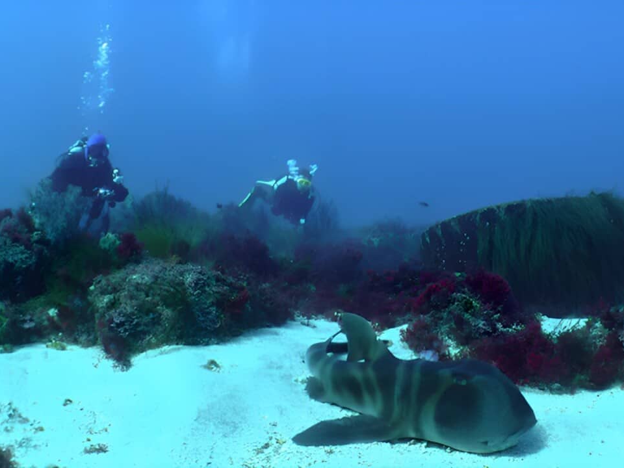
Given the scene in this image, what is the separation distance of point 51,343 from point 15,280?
1.55m

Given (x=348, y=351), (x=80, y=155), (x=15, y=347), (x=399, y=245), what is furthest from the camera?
(x=399, y=245)

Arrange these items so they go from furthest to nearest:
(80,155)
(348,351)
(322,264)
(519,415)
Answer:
(80,155), (322,264), (348,351), (519,415)

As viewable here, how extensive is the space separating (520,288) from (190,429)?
574 cm

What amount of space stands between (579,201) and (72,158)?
11117 mm

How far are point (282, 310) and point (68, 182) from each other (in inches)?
300

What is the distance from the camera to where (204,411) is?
415 centimetres

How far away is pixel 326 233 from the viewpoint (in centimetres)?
2098

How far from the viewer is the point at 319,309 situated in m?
7.58

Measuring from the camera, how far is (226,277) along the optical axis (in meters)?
6.26

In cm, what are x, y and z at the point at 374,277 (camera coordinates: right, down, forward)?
(104, 72, 817)

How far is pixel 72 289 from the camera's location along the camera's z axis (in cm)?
646

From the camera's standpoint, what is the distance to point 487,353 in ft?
15.5

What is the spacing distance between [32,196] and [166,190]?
9.31 m

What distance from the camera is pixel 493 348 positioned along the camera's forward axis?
4728 mm

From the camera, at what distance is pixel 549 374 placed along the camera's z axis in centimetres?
435

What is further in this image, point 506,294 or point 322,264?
point 322,264

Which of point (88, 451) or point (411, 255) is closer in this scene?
point (88, 451)

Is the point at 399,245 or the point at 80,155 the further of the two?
the point at 399,245

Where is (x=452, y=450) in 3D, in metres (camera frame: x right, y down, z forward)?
(0.98, 1.50, 3.36)

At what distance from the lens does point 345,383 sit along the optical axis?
164 inches

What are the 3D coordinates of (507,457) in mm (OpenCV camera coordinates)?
(1307, 1498, 3218)

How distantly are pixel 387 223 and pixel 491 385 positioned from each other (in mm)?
20416
